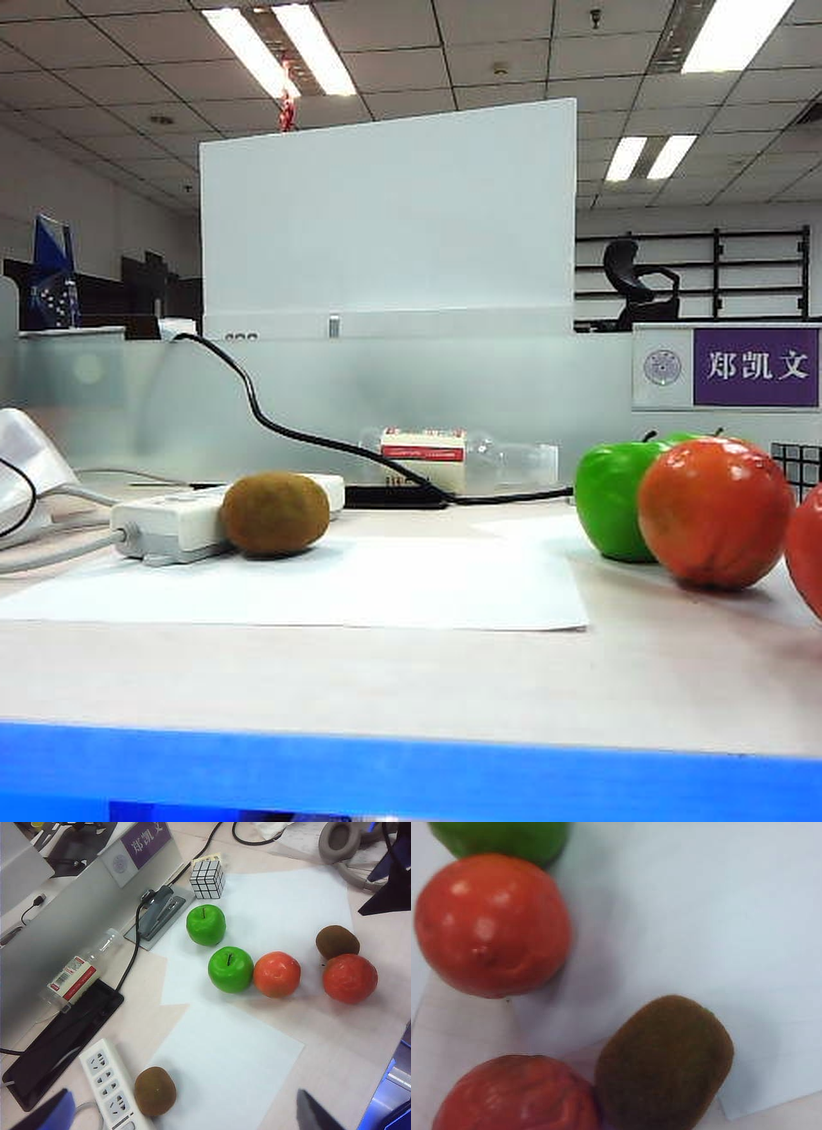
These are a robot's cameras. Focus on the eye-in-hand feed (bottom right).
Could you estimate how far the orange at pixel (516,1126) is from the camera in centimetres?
17.0 cm.
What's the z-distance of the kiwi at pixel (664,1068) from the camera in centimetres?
18.3 cm.
